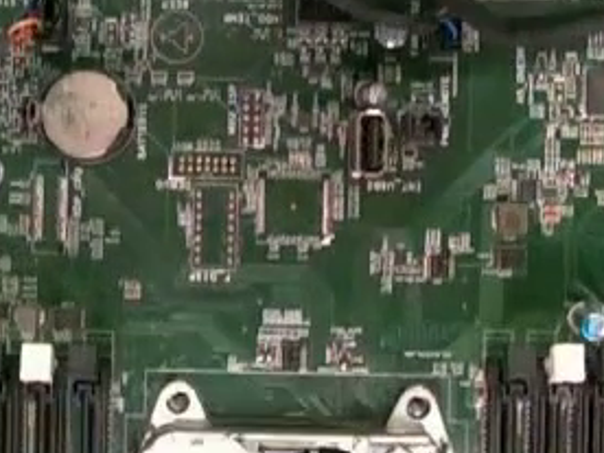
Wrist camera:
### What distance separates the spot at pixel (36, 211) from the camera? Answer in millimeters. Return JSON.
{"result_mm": 202}

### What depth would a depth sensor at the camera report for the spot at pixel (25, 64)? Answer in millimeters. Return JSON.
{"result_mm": 199}

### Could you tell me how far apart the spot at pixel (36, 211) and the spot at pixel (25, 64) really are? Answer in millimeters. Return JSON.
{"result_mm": 35}

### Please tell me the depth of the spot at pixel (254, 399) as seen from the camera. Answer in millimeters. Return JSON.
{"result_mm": 208}

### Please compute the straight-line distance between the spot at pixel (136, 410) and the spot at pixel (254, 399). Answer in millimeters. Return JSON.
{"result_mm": 28}

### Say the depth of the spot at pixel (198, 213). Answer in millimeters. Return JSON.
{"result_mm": 204}

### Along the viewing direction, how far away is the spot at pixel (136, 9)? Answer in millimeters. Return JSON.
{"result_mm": 200}

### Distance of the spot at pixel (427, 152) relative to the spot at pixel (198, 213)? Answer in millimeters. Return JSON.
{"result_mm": 56}

